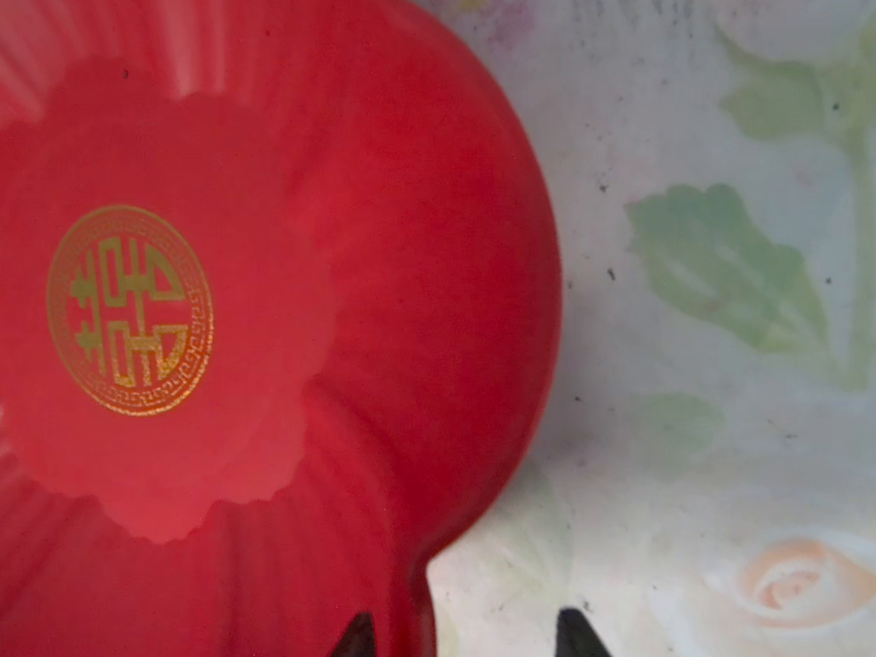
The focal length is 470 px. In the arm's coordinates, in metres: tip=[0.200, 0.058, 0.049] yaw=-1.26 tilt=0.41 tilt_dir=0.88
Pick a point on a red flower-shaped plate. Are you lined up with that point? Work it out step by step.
Red flower-shaped plate: pixel (139, 288)
Going straight down, the gripper lands at: (455, 626)
Error right in the picture ≈ -0.099 m
Error up in the picture ≈ 0.062 m
Picture right, in the arm's axes = (cos(yaw), sin(yaw)) = (cos(-1.26), sin(-1.26)) = (0.306, -0.952)
Picture up, in the arm's axes = (-sin(yaw), cos(yaw)) = (0.952, 0.306)
Move = error right · picture right + error up · picture up = -0.099 · (0.306, -0.952) + 0.062 · (0.952, 0.306) = (0.029, 0.113) m
Target = tip + move = (0.200, 0.058) + (0.029, 0.113) = (0.229, 0.171) m
Length of the move = √(0.029² + 0.113²) = 0.117 m
Lined up (within 0.02 m)? 0.117 ≥ 0.02, so no
